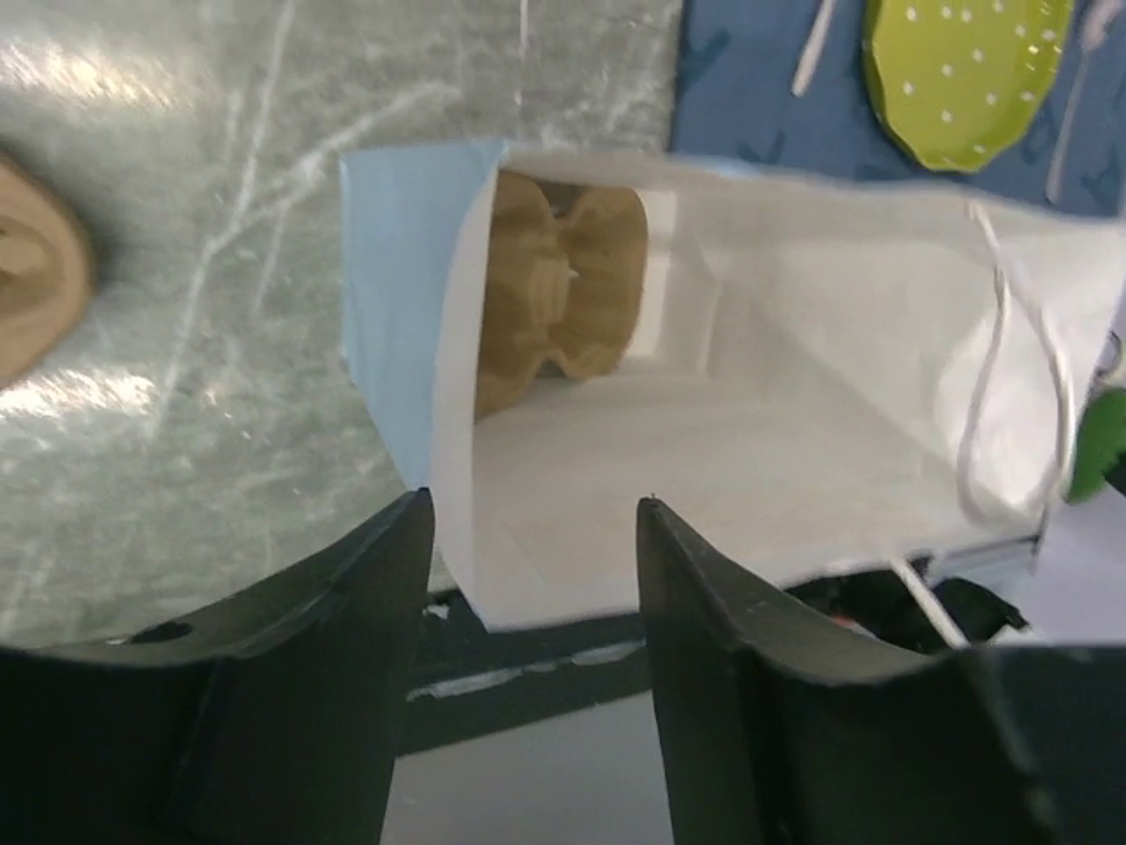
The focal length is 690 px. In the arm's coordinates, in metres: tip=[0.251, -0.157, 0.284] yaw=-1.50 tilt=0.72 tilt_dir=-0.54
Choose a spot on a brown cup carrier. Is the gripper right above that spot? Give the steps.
Brown cup carrier: pixel (565, 277)
Spot straight below the gripper: (333, 323)
Error right in the image ≈ 0.101 m
Error up in the image ≈ 0.029 m
Image right, in the arm's axes = (cos(yaw), sin(yaw)) = (cos(-1.50), sin(-1.50)) = (0.071, -0.997)
Image up, in the arm's axes = (-sin(yaw), cos(yaw)) = (0.997, 0.071)
Move = error right * image right + error up * image up = 0.101 * (0.071, -0.997) + 0.029 * (0.997, 0.071) = (0.036, -0.099) m
Goal = tip + move = (0.251, -0.157) + (0.036, -0.099) = (0.287, -0.256) m
Distance to move = sqrt(0.036^2 + (-0.099)^2) = 0.105 m
Lined up (within 0.02 m)? 0.105 >= 0.02, so no
